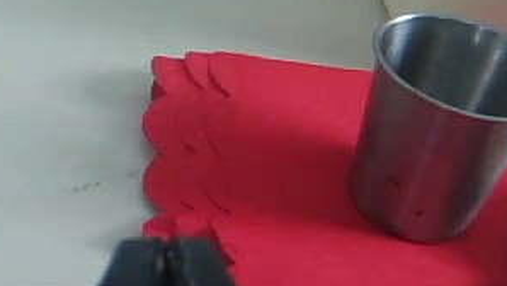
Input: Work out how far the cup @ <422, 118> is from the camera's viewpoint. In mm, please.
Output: 315 millimetres
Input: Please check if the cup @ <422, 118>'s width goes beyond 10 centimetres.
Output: no
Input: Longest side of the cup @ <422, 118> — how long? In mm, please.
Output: 95 millimetres
